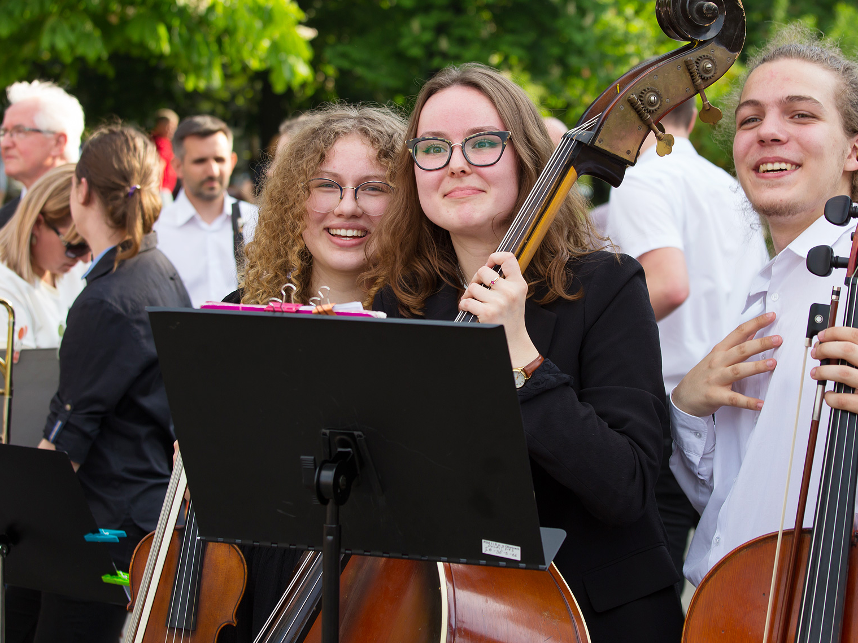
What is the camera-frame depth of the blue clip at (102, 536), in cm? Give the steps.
Edges: (84, 535), (127, 536)
Real size across the line of sight: about 10.0 cm
Apparent size = sqrt((127 - 84)^2 + (536 - 535)^2) = 43 px
Focal length: about 920 px
Distance = focal length * real size / apparent size = 920 * 10.0 / 43 = 214.0 cm
